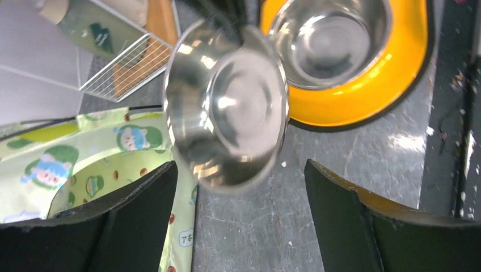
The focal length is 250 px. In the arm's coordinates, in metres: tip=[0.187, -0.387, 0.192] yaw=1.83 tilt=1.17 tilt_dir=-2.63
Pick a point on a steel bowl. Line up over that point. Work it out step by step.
Steel bowl: pixel (226, 102)
Where the gripper would land: (262, 170)
Offset right in the picture ≈ -0.043 m
Offset up in the picture ≈ 0.064 m
Picture right, in the arm's axes = (cos(yaw), sin(yaw)) = (cos(1.83), sin(1.83)) = (-0.256, 0.967)
Picture up, in the arm's axes = (-sin(yaw), cos(yaw)) = (-0.967, -0.256)
Move = offset right * picture right + offset up * picture up = -0.043 * (-0.256, 0.967) + 0.064 * (-0.967, -0.256) = (-0.051, -0.058) m
New position = tip + move = (0.187, -0.387) + (-0.051, -0.058) = (0.136, -0.445) m
Distance to move = sqrt((-0.051)^2 + (-0.058)^2) = 0.077 m
Lined up before moving (within 0.02 m)? 0.077 >= 0.02, so no
